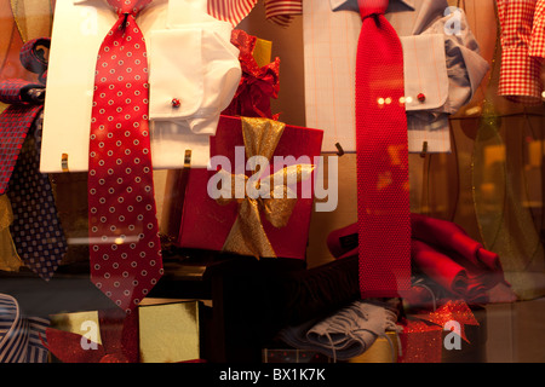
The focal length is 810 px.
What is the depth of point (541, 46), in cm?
110.6
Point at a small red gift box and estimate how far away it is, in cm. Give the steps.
Location: (244, 209)
Opposite edges: (217, 249), (292, 126)
Apparent size = √((292 − 217)² + (249 − 126)²) = 144 px
True size ≈ 19.0 cm
Distance = focal length × true size ÷ apparent size = 810 × 19.0 ÷ 144 = 106.9 cm
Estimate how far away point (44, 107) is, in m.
1.058
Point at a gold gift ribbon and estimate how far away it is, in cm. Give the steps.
Location: (269, 206)
Opposite edges: (252, 255), (271, 120)
Apparent size = √((271 − 252)² + (255 − 120)²) = 136 px
True size ≈ 18.0 cm
Distance = focal length × true size ÷ apparent size = 810 × 18.0 ÷ 136 = 107.2 cm
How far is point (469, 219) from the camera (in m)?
1.174
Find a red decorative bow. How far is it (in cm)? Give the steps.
Location: (253, 81)
Opposite edges: (246, 33), (257, 116)
Apparent size = √((257 − 246)² + (116 − 33)²) = 84 px
True size ≈ 11.5 cm
Distance = focal length × true size ÷ apparent size = 810 × 11.5 ÷ 84 = 110.9 cm
